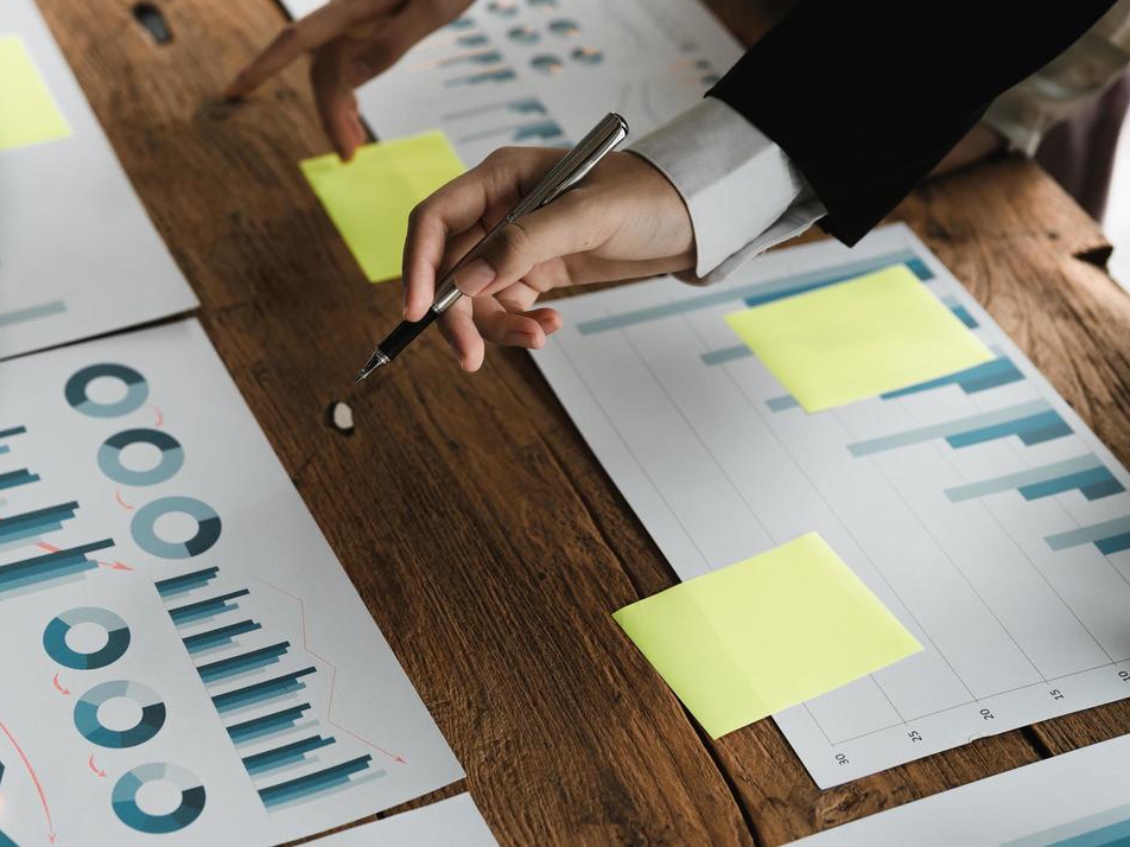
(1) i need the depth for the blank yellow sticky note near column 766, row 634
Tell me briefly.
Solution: Roughly 94.4 cm.
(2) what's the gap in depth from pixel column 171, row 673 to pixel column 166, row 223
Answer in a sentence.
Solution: Pixel column 166, row 223 is farther by 17.7 cm.
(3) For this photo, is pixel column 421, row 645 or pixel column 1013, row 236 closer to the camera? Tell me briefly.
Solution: Looks like pixel column 421, row 645.
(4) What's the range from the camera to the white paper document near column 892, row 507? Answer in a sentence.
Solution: The depth is 100.0 cm.
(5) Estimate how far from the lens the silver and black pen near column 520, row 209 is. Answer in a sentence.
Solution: I'd estimate 96.3 cm.
